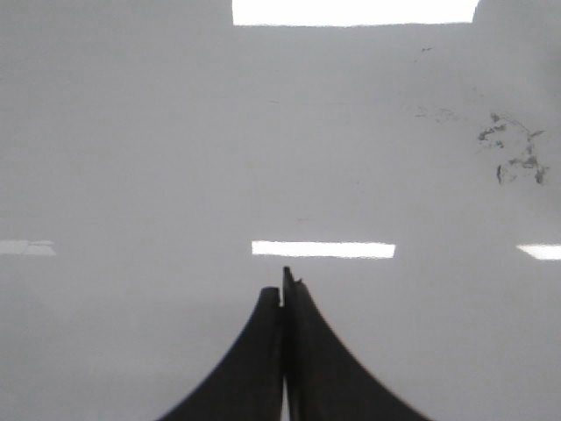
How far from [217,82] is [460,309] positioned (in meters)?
0.26

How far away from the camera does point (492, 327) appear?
12.70 inches

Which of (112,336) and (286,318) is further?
(112,336)

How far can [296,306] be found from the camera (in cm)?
9.9

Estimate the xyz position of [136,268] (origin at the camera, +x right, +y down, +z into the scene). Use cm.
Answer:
(-10.9, 5.3, 33.5)

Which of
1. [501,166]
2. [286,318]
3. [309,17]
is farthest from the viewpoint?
[309,17]

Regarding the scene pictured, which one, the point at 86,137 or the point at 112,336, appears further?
the point at 86,137

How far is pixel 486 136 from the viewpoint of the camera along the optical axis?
0.35 metres

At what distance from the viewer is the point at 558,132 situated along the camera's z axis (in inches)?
13.72

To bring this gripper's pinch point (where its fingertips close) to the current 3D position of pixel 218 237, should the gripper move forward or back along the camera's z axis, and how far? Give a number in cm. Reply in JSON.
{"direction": "forward", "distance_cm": 22.1}

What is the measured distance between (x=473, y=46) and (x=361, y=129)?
0.390 ft

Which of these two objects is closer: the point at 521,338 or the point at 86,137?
the point at 521,338

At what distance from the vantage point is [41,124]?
357 mm

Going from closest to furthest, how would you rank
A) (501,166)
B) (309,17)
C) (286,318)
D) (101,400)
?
(286,318)
(101,400)
(501,166)
(309,17)

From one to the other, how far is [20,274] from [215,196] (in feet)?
0.53

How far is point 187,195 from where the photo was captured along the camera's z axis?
1.129 ft

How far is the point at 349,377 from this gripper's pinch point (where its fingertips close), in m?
0.04

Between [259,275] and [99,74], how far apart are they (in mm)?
214

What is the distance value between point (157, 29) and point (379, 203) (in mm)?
237

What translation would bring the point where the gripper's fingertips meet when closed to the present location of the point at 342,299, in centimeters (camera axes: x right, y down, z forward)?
(4.6, 4.3, 21.2)

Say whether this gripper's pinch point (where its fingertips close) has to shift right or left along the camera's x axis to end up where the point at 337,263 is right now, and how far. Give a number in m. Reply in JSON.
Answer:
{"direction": "right", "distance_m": 0.043}

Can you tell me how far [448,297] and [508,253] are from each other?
58 millimetres

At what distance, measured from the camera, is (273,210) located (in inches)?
13.43

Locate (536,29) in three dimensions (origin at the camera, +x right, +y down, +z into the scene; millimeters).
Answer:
(217, -143, 365)

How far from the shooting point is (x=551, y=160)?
1.130 ft

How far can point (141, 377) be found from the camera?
32.2cm

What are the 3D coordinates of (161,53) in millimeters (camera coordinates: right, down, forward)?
(-98, -124, 366)
